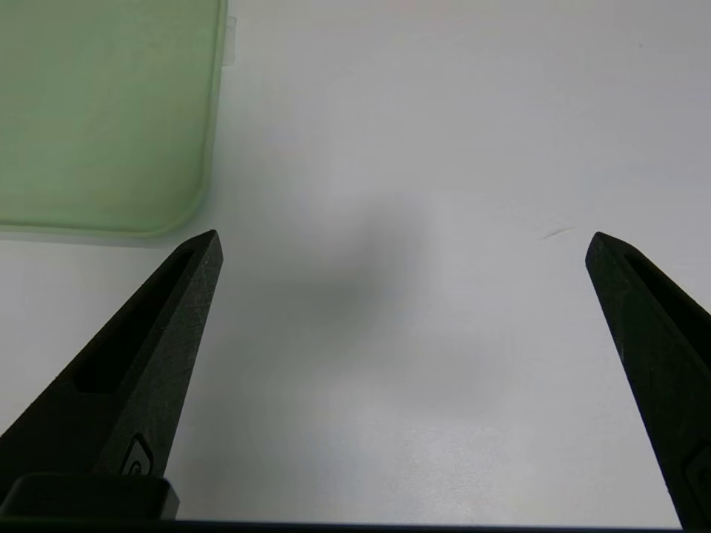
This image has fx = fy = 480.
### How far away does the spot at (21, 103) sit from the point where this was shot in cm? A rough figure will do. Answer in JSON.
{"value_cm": 27}

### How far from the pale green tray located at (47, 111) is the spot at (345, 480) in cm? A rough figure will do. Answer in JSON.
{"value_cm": 26}

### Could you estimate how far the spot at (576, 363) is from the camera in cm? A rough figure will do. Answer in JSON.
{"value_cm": 26}

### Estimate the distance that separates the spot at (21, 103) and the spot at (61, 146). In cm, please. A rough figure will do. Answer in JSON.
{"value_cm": 4}

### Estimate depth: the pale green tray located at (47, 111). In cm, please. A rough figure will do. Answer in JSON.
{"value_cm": 27}

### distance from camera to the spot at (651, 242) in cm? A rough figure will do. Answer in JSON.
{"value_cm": 28}

